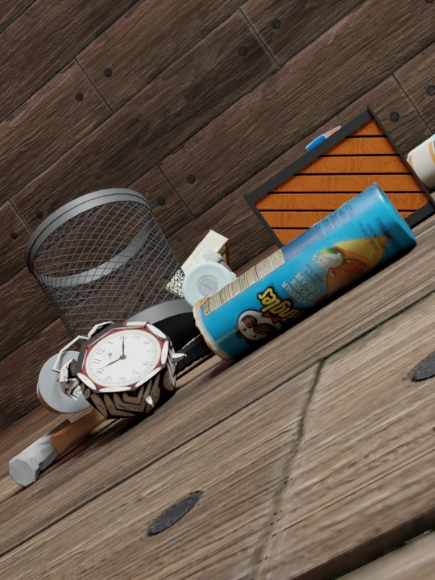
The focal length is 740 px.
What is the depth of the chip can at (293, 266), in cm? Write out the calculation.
Edge pixels: (206, 343), (399, 212)
True size across the view ≈ 23.7 cm
Apparent size = √((399 - 206)² + (343 - 212)²) = 233 px
Depth = focal length · true size / apparent size = 740 · 23.7 / 233 = 75.3 cm
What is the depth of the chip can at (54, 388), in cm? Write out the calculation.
Edge pixels: (56, 353), (70, 413)
True size across the view ≈ 8.3 cm
Apparent size = √((70 - 56)² + (413 - 353)²) = 62 px
Depth = focal length · true size / apparent size = 740 · 8.3 / 62 = 99.1 cm
